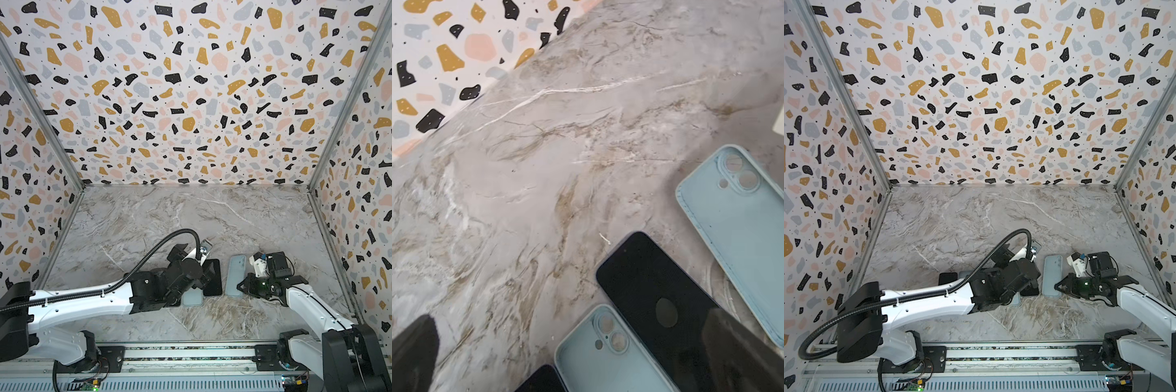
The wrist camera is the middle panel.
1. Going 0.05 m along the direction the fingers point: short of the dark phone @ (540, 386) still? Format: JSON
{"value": true}
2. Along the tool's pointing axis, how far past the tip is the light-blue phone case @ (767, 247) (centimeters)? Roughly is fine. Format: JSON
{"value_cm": 11}
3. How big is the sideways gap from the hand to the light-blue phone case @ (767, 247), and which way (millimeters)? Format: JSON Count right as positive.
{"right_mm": 164}
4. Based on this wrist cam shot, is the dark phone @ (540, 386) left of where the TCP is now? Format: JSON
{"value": true}
